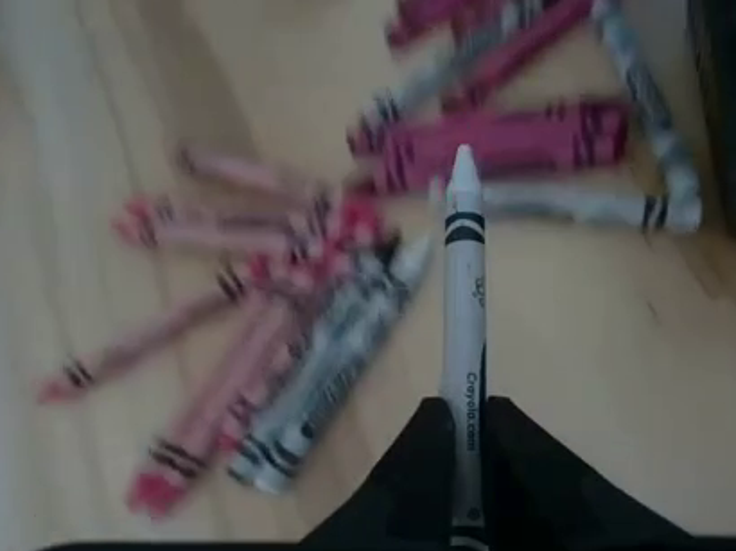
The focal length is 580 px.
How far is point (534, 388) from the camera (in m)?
0.169
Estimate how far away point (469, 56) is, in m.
0.209
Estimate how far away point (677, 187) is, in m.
0.175
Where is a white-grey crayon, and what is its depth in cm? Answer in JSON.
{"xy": [356, 349], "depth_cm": 18.0}
